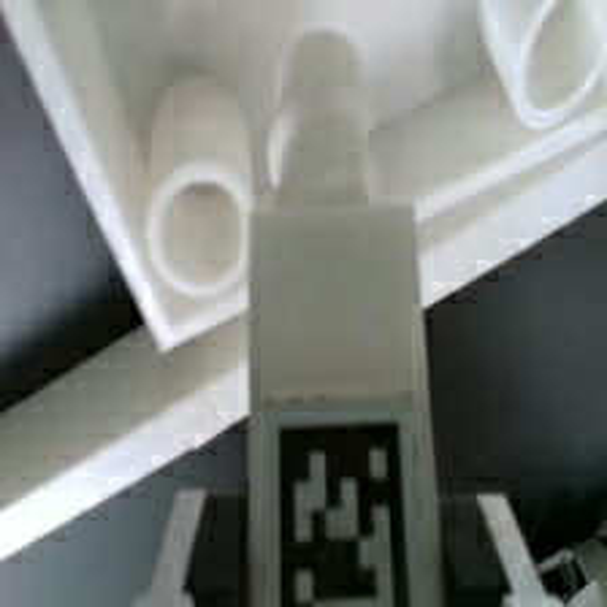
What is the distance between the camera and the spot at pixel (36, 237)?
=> The spot at pixel (36, 237) sits about 16.0 centimetres away.
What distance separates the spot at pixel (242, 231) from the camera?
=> The depth is 14.2 centimetres.
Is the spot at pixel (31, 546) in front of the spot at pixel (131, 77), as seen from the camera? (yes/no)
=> no
